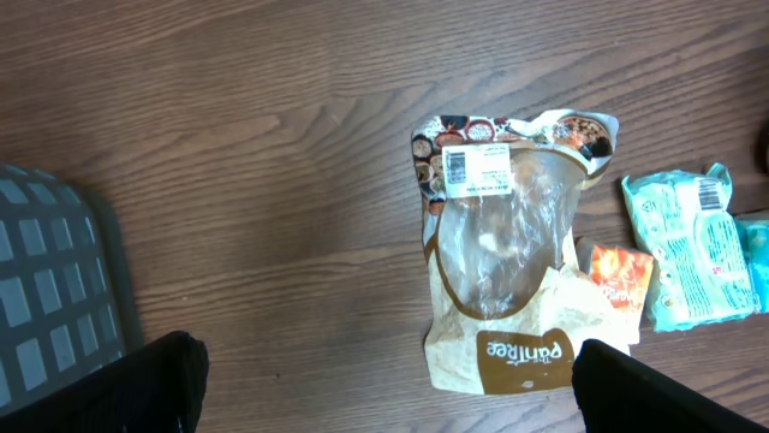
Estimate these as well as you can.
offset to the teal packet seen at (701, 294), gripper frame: Right: 0.237 m, down: 0.107 m and forward: 0.165 m.
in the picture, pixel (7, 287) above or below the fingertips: Above.
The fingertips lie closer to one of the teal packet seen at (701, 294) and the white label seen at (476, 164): the white label.
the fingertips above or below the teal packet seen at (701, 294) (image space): Below.
